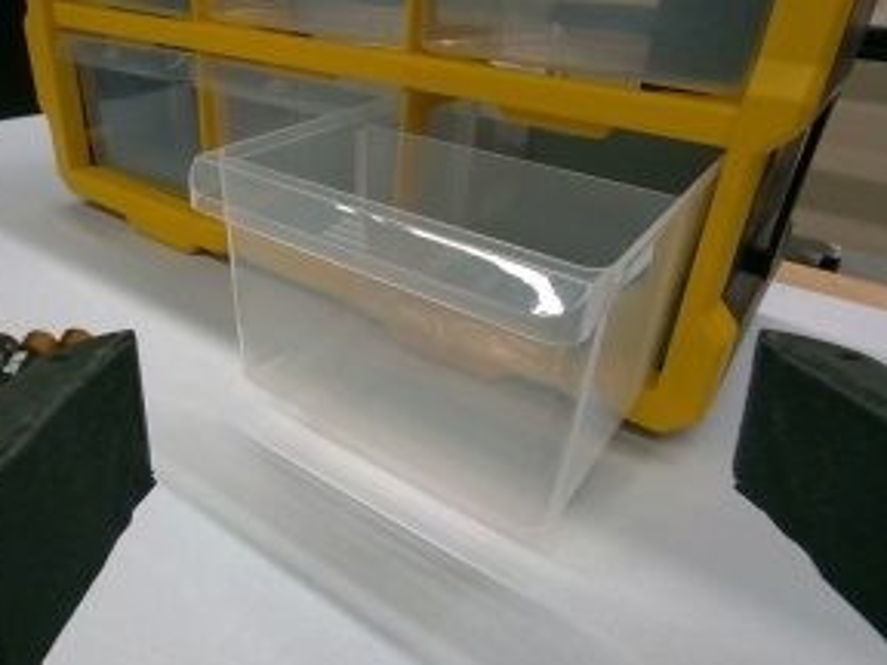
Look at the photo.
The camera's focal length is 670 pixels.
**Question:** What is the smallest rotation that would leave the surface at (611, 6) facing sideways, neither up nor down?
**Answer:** About 2°.

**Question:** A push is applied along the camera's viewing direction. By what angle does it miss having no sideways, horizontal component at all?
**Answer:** About 60°.

